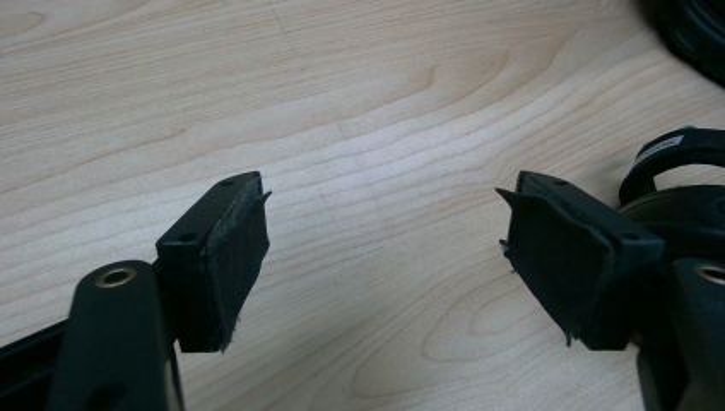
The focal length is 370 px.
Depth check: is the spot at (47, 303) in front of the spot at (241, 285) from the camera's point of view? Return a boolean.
false
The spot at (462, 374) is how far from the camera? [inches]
5.4
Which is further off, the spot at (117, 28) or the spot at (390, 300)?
spot at (117, 28)
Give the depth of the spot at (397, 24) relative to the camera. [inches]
8.5
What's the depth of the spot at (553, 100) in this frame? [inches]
8.0
